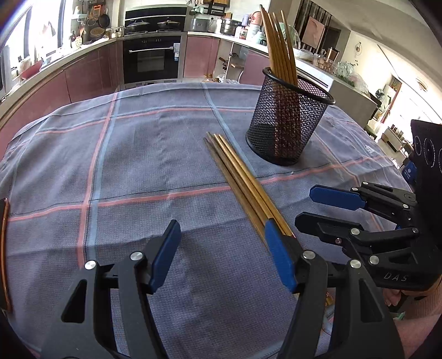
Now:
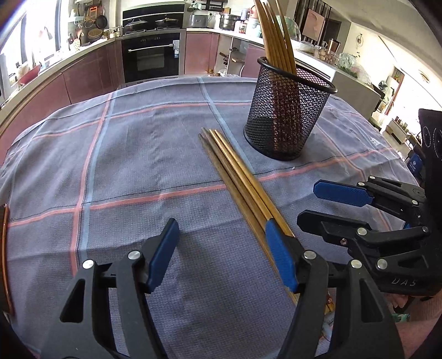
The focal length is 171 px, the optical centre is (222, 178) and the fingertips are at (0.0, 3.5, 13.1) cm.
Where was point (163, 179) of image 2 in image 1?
[171, 180]
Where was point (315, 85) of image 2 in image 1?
[315, 97]
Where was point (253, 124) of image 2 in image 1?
[255, 131]
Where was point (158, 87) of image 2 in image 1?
[163, 90]
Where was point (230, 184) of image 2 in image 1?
[234, 186]
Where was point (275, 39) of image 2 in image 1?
[279, 49]
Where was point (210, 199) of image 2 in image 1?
[216, 199]
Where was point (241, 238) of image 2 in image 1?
[245, 236]
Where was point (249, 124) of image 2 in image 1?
[251, 130]
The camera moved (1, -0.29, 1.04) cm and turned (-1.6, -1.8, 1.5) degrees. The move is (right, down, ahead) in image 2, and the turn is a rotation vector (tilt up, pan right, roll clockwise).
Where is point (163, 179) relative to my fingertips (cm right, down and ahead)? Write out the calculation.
Same point in image 1: (171, 180)
Lens distortion: small
Corrected for the turn = (171, 180) rotated by (1.6, 1.8, -1.5) degrees = (177, 176)
Parallax in x = 177 - 163 = 14 px
Pixels from centre = 177 - 222 = -45 px
Depth = (focal length × move right - pixels from centre × move ahead) / parallax = (171 × 1 - (-45) × 1.04) / 14 = (171 - (-46.8)) / 14 = 217.8 / 14 = 15.6 cm
Right of the camera ≈ -5.6 cm
Down from the camera ≈ 0.1 cm
Offset = (right, down, depth) - fingertips = (-5.6, 0.1, 15.6) - (0.0, 3.5, 13.1) = (-5.6, -3.4, 2.5) cm
Is that point where the fingertips would close? no
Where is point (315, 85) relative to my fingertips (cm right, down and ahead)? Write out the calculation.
Same point in image 1: (315, 97)
Lens distortion: too large to triangulate
Depth by eye ≈ 11.3 cm
Right of the camera ≈ 7.9 cm
Down from the camera ≈ -7.9 cm
Offset = (right, down, depth) - fingertips = (7.9, -7.9, 11.3) - (0.0, 3.5, 13.1) = (7.9, -11.4, -1.8) cm
Is that point where the fingertips would close? no
